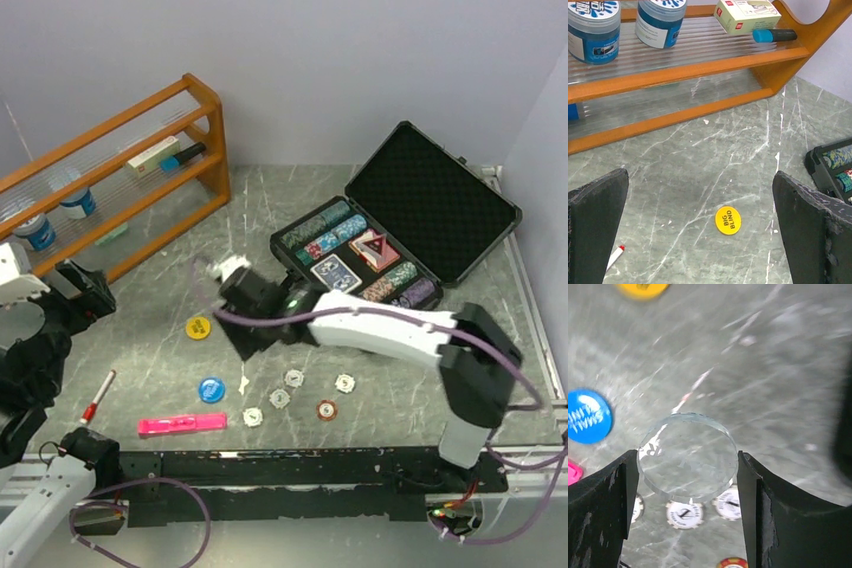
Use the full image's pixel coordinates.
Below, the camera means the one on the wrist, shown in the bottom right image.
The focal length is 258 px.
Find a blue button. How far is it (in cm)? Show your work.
Location: (584, 416)
Endpoints: (584, 389), (584, 444)
Apparent span = 444 - 389 = 55 px
True span ~ 5.0 cm
Depth = focal length * true span / apparent span = 258 * 5.0 / 55 = 23.5 cm
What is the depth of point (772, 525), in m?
0.074
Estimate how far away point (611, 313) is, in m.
0.209
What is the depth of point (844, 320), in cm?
20.6
